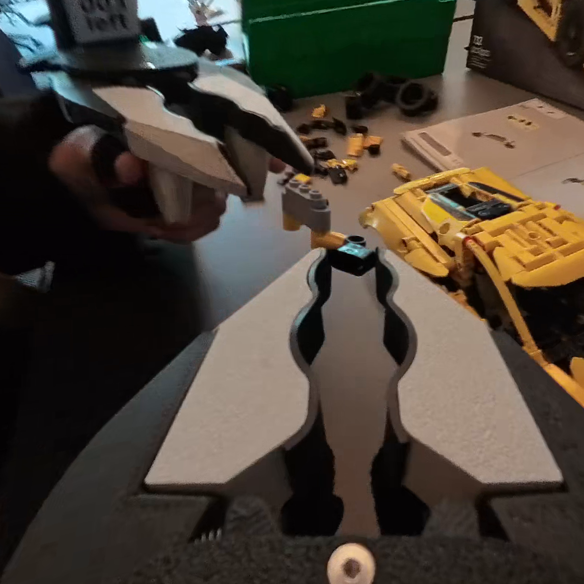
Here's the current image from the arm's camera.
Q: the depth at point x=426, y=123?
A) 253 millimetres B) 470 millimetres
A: B)
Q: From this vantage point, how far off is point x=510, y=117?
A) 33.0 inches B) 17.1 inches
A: B)
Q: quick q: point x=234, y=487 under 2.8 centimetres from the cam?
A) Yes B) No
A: B)
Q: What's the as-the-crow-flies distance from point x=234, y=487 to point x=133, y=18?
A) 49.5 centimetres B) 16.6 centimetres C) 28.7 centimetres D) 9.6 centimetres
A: C)
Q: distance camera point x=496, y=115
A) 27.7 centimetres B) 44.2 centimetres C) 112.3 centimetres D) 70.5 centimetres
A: B)
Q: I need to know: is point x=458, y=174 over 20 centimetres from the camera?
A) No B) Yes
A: B)
